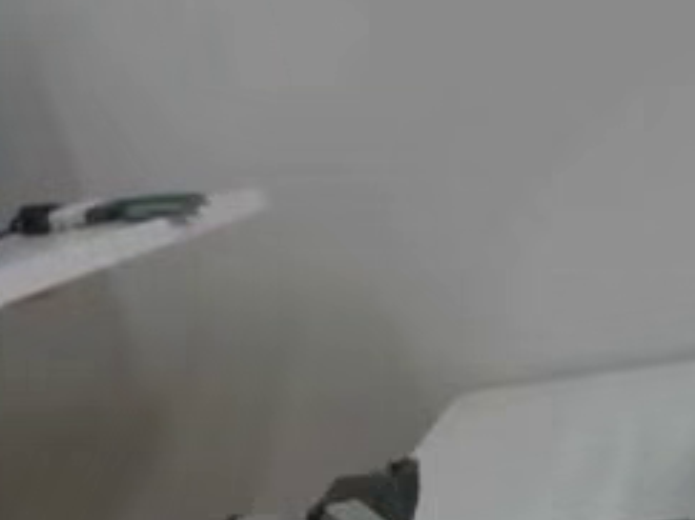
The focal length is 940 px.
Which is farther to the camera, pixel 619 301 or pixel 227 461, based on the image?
pixel 227 461

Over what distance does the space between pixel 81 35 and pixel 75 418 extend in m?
0.359

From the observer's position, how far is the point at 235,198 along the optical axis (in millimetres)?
686

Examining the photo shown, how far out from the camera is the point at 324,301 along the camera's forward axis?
84.8 cm

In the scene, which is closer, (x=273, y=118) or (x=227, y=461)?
(x=273, y=118)

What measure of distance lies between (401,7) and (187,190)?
254mm

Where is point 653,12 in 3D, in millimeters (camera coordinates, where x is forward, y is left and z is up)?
(684, -231, 189)

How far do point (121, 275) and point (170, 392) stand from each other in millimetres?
116

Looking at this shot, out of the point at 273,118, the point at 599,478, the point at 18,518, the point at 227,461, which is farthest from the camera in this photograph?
the point at 18,518

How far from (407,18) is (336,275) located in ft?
0.747

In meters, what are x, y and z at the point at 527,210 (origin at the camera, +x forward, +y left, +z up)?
(0.757, -0.147, 0.041)

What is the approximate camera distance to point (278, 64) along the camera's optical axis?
2.671ft

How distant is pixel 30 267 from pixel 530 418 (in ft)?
1.167

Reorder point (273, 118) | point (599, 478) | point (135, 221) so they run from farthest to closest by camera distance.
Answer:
point (273, 118) → point (135, 221) → point (599, 478)

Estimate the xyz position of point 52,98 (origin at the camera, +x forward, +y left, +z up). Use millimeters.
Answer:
(905, 252, 143)

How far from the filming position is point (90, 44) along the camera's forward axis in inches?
34.62

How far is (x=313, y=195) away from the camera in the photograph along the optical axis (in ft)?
2.720

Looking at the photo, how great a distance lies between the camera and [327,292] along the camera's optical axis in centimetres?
84.4

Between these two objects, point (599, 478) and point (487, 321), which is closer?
point (599, 478)

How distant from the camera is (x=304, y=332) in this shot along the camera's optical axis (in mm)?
862

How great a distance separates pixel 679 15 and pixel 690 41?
21 mm

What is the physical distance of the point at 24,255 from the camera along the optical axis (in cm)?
57.2

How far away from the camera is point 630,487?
540 millimetres
